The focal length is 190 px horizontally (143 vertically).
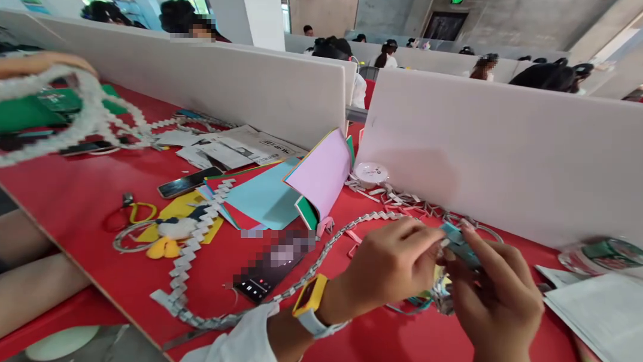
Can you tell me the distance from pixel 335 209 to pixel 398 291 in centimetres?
35.5

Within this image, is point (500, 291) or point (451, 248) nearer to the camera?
point (500, 291)

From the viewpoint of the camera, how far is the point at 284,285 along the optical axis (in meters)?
0.360

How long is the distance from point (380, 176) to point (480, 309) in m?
0.390

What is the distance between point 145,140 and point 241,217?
52.0 centimetres

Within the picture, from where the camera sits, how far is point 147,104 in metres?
1.048

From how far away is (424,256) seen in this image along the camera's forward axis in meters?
0.175

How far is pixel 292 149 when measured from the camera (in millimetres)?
729

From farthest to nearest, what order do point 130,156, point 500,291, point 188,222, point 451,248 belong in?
point 130,156 → point 188,222 → point 451,248 → point 500,291

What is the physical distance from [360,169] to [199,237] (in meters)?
0.427

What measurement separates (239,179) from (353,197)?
0.340 m

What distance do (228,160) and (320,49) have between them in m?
0.802

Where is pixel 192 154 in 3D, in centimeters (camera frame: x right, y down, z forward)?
(-44.1, -12.0, 68.8)

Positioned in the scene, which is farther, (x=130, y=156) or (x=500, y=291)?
(x=130, y=156)

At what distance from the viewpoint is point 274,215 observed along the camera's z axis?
1.611ft

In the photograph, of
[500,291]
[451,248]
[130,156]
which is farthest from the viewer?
[130,156]

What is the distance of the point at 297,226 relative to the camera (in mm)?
460

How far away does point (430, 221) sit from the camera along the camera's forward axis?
1.614ft

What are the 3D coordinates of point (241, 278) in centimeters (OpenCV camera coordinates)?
(-14.4, 23.7, 36.3)

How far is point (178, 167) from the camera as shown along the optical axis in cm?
65.0

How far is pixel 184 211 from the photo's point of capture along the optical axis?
0.515 meters

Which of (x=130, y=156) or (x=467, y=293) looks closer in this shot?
(x=467, y=293)

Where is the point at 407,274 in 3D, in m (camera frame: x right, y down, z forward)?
(0.073, 0.103, 0.153)
